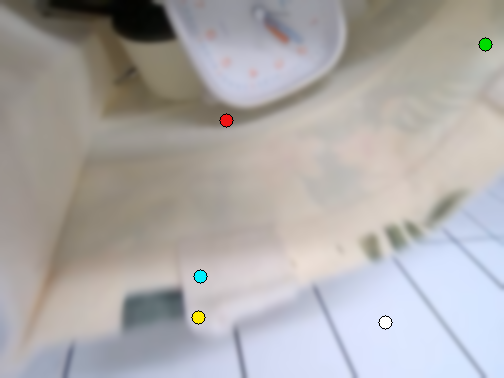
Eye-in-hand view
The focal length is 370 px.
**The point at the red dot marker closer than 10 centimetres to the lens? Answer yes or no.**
no

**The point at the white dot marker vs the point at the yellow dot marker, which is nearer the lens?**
point at the yellow dot marker

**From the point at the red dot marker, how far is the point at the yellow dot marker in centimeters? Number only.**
11.1

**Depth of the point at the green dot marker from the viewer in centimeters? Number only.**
16.0

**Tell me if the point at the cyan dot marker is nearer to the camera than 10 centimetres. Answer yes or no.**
no

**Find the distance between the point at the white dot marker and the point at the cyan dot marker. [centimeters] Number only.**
14.4

